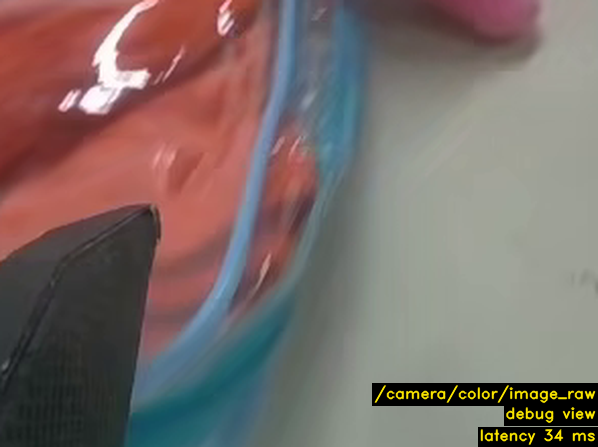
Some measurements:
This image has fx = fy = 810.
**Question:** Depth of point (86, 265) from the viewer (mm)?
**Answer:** Measured from the camera, point (86, 265) is 81 mm away.

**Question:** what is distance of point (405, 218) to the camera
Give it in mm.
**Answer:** The range from the camera to point (405, 218) is 196 mm.

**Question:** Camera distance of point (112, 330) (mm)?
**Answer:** From the lens, point (112, 330) is about 87 mm away.

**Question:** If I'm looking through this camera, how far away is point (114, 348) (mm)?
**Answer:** The range from the camera to point (114, 348) is 87 mm.

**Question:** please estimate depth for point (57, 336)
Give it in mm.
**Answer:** The z-distance from the camera to point (57, 336) is 72 mm.

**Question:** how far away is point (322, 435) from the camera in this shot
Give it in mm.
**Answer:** The picture puts point (322, 435) at a depth of 155 mm.

